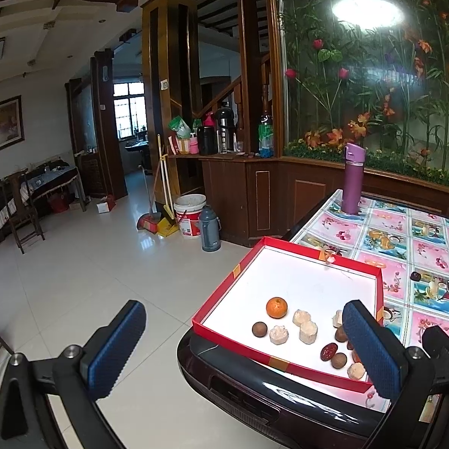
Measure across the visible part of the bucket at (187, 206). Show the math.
True size ≈ 37.9 cm
Edges: (184, 235), (191, 194)
Size in the image = sqrt((191 - 184)^2 + (235 - 194)^2) = 42 px
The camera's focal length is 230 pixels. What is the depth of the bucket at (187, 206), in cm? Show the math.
Depth = focal length * true size / size in the image = 230 * 37.9 / 42 = 207.5 cm
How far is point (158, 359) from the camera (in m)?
1.018
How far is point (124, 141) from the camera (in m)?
4.317
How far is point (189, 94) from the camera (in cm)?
192.1
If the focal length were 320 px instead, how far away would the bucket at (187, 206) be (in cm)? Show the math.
Depth = focal length * true size / size in the image = 320 * 37.9 / 42 = 288.8 cm
